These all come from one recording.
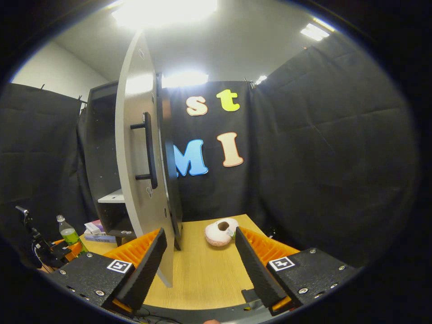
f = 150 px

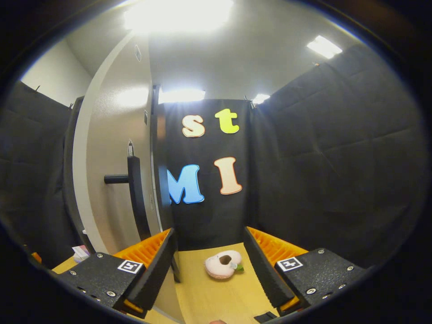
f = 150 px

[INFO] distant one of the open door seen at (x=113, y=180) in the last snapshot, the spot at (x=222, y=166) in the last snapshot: spot at (x=222, y=166) in the last snapshot
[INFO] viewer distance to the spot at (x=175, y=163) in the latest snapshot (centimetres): 91.7
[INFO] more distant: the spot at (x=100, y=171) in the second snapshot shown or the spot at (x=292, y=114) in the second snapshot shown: spot at (x=292, y=114) in the second snapshot shown
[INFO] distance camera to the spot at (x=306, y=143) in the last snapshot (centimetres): 68.0
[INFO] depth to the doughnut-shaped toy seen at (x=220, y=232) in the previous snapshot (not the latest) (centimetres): 61.9
